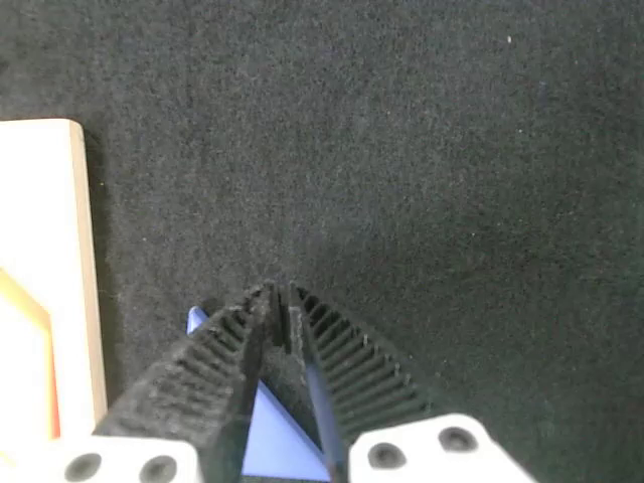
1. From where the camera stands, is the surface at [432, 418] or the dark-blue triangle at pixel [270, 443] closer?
Looks like the surface at [432, 418].
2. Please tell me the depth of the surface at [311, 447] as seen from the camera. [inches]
About 5.6 in from the camera.
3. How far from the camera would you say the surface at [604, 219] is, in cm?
Looks like 14.3 cm.
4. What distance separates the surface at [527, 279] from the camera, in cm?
Maybe 14.4 cm.
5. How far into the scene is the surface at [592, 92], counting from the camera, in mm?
Roughly 142 mm.
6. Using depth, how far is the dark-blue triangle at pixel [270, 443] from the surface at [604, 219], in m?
My estimate is 0.125 m.
